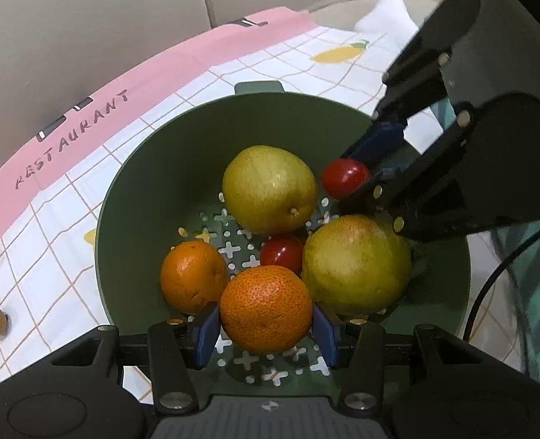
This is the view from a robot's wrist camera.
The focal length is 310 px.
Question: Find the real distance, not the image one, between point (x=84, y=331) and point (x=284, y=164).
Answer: 180mm

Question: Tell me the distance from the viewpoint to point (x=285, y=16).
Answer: 420mm

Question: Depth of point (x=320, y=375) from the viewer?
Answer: 179mm

